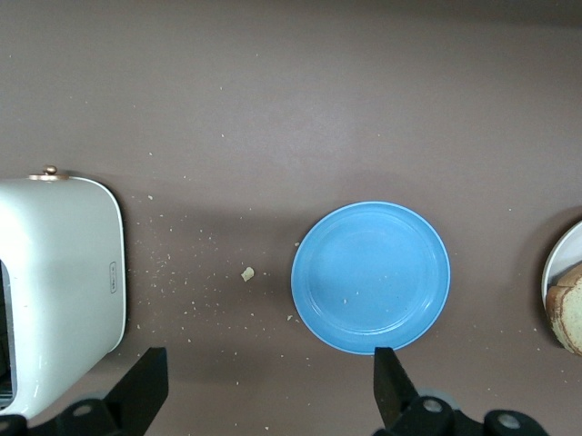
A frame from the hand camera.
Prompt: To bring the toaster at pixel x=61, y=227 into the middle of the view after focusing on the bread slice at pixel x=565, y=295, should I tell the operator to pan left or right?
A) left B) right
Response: A)

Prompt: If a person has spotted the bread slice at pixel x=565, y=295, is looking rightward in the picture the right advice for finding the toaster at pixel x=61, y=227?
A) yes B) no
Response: B)

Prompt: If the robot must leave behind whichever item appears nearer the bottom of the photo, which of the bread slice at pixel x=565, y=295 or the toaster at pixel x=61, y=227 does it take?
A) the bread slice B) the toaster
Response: B)

